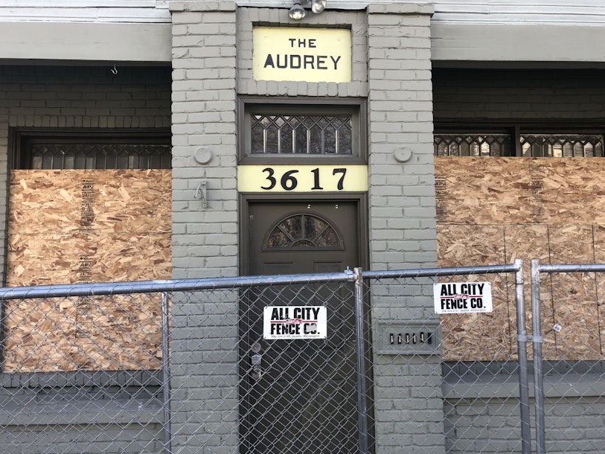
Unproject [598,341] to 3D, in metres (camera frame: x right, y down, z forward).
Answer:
(3.19, 1.23, 5.07)

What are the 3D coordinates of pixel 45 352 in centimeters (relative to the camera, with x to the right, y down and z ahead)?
(-267, 130, 485)

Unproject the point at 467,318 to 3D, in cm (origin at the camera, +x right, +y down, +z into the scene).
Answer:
(175, 96, 496)

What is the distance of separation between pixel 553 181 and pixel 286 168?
3209 mm

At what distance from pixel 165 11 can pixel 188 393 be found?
3354mm

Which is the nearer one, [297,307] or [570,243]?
[297,307]

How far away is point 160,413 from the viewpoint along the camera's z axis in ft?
13.1

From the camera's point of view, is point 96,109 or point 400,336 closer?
point 400,336

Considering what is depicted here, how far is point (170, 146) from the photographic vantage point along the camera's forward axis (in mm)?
5484

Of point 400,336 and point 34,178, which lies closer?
point 400,336

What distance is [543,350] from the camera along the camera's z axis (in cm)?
497

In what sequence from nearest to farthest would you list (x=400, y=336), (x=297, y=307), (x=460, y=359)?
1. (x=297, y=307)
2. (x=400, y=336)
3. (x=460, y=359)

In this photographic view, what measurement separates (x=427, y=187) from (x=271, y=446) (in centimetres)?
261

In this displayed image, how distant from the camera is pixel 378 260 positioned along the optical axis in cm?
399

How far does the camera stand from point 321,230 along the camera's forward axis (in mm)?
4259

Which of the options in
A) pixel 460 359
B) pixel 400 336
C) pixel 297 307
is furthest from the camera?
pixel 460 359

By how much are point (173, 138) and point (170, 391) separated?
2085 millimetres

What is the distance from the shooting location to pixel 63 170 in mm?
5137

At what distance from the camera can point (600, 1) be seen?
177 inches

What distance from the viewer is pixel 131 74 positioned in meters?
5.18

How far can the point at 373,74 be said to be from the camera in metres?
4.12

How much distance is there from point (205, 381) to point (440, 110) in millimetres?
3882

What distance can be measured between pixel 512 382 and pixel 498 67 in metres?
2.98
